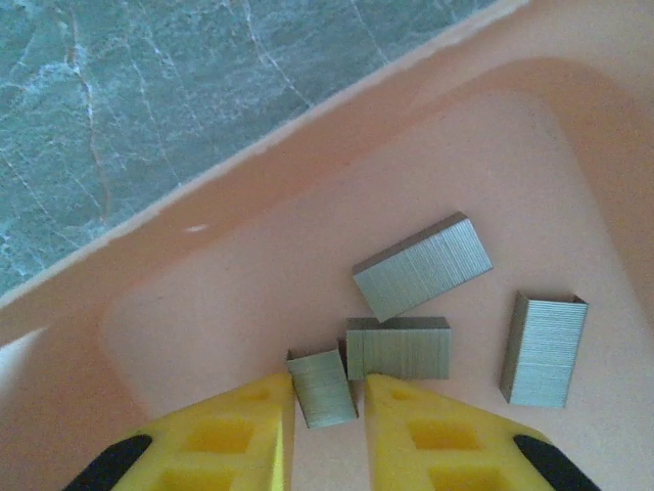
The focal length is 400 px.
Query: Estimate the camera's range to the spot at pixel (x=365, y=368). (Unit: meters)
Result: 0.089
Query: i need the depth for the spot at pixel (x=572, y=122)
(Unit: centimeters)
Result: 7.8
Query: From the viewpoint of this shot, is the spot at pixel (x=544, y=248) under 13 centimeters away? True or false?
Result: True.
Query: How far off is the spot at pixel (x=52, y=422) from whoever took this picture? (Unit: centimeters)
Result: 8.0
